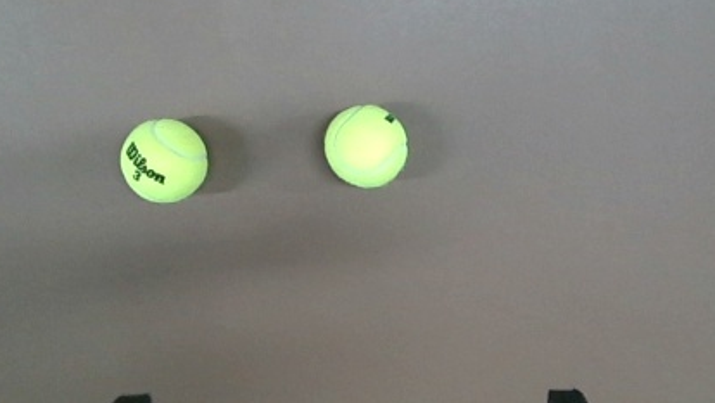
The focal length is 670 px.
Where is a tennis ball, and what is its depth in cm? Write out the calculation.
Position in the image: (163, 158)
Endpoints: (121, 160), (208, 160)
Size in the image = 208 − 121 = 87 px
Physical size ≈ 6.6 cm
Distance = focal length × physical size / size in the image = 670 × 6.6 / 87 = 50.8 cm
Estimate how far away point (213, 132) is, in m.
0.58
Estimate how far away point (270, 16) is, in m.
0.56
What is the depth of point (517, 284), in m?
0.61
